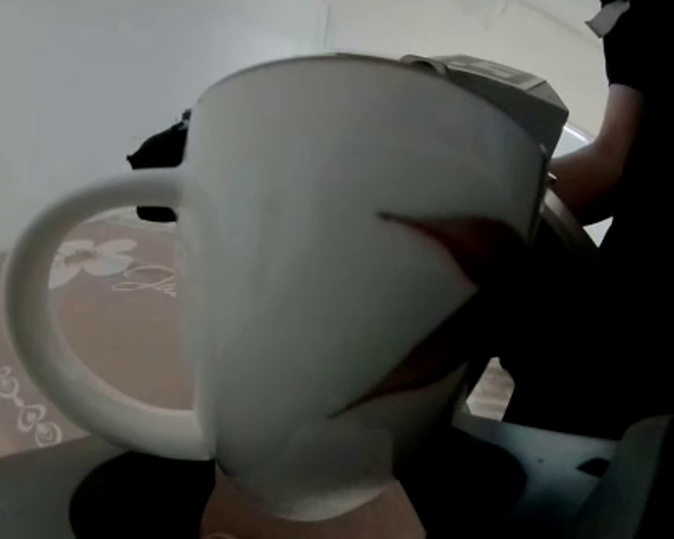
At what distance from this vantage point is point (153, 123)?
17.82 inches

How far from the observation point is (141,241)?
0.949 feet

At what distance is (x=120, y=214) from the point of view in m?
0.405

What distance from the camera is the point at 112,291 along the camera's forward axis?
6.78 inches

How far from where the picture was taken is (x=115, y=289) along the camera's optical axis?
17.6 centimetres

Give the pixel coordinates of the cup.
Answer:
(341, 295)

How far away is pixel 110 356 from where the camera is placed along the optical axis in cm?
11.3

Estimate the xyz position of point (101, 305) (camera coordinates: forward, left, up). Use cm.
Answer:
(15.1, 20.4, -2.8)

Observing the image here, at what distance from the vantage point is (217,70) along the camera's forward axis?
0.625 m

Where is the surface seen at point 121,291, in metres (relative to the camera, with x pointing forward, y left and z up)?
(0.176, 0.204, -0.017)

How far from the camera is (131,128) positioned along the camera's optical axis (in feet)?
1.286
